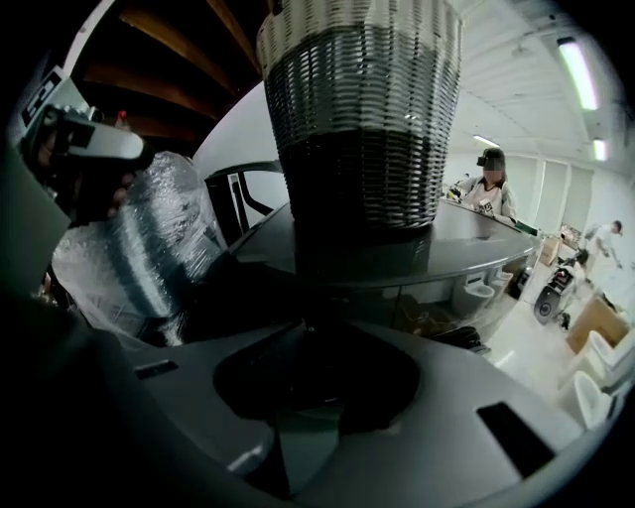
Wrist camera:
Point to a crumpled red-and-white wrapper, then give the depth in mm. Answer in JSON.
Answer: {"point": null, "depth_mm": null}
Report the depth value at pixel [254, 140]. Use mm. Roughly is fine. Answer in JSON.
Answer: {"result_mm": 1131}
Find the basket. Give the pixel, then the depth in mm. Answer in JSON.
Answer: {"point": [362, 119], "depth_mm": 150}
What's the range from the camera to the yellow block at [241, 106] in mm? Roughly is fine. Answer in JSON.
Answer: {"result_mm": null}
